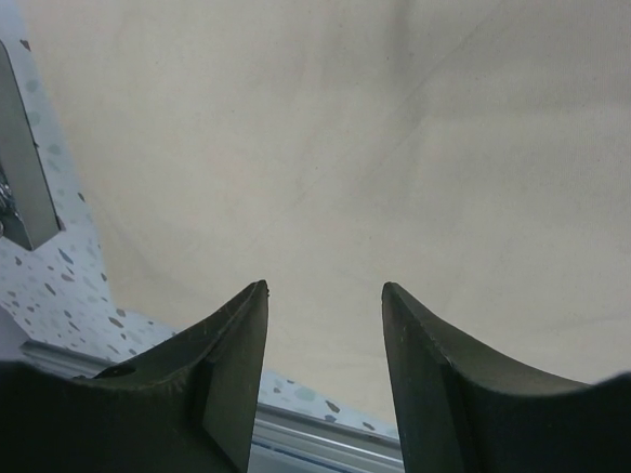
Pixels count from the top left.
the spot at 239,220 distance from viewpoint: 29.7 centimetres
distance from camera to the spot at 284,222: 28.1 centimetres
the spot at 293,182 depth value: 25.7 centimetres
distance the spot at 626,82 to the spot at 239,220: 22.6 centimetres
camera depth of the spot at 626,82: 15.8 centimetres
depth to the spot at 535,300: 23.7 centimetres
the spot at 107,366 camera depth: 60.5 centimetres
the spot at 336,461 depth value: 48.5 centimetres
